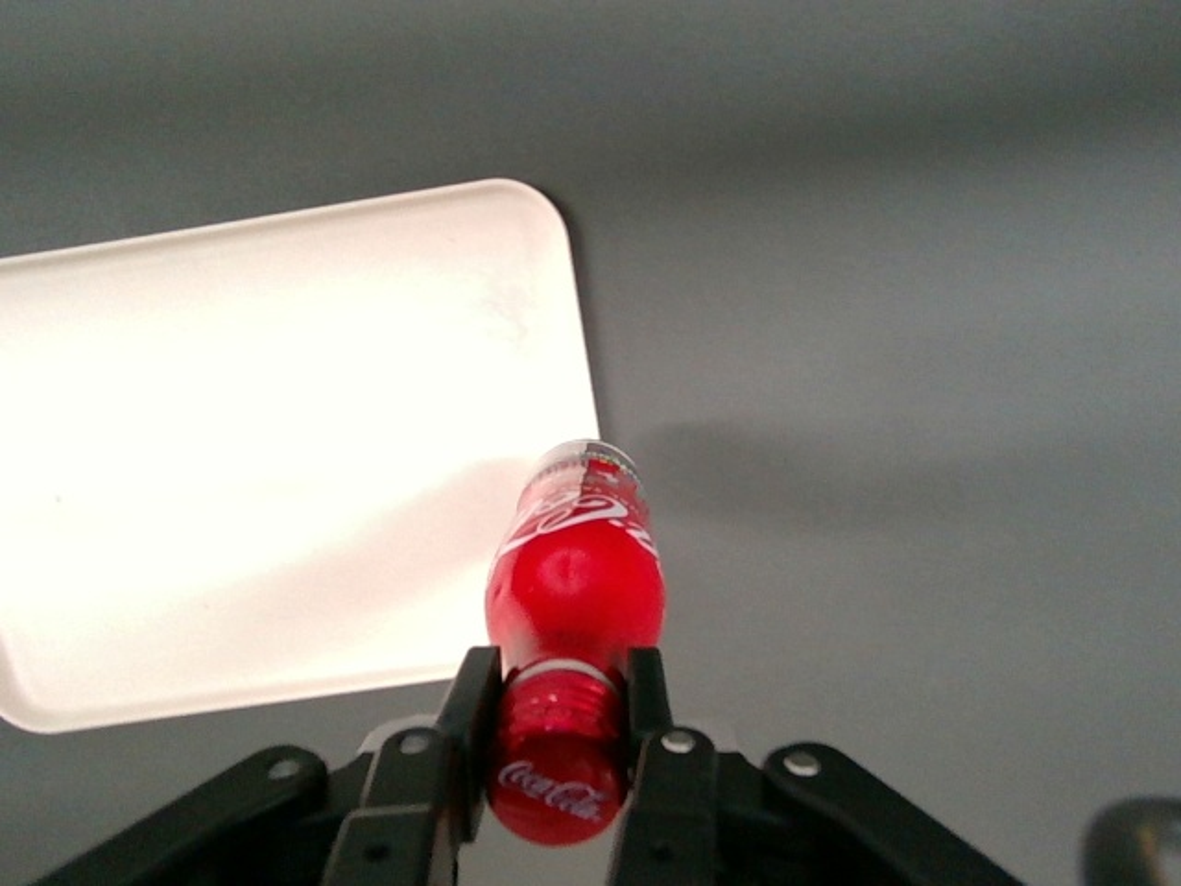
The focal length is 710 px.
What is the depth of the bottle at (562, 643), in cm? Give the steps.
Physical size: about 3.9 cm
Edge pixels: (493, 643), (656, 643)
Size in the image = 656 - 493 = 163 px
Distance = focal length * physical size / size in the image = 710 * 3.9 / 163 = 17.0 cm
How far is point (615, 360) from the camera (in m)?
0.38
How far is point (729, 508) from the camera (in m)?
0.40
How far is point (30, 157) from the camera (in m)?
0.35
